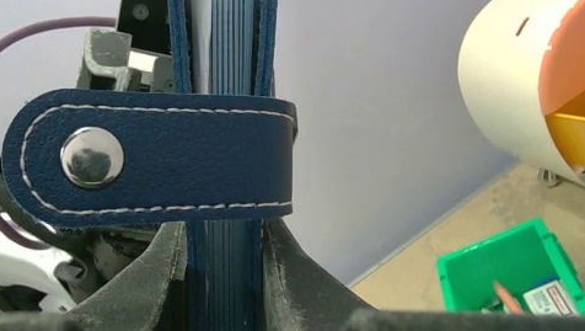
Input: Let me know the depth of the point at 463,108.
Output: Looks like 33.5 inches.
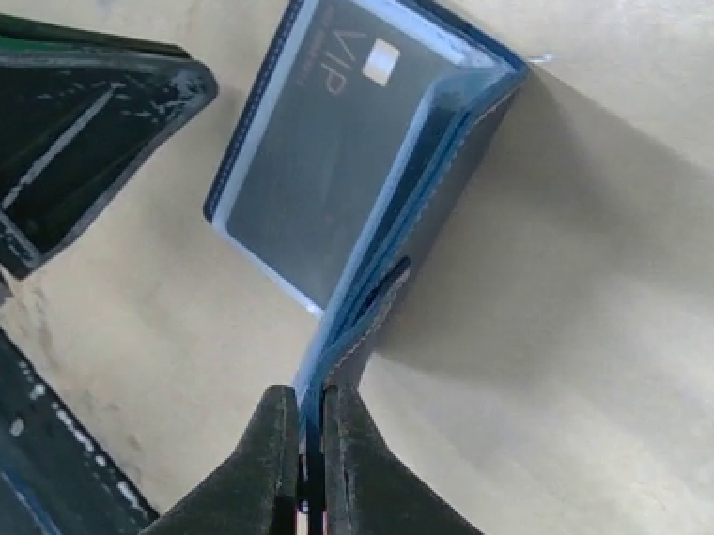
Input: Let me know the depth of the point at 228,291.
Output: Looks like 11.9 inches.
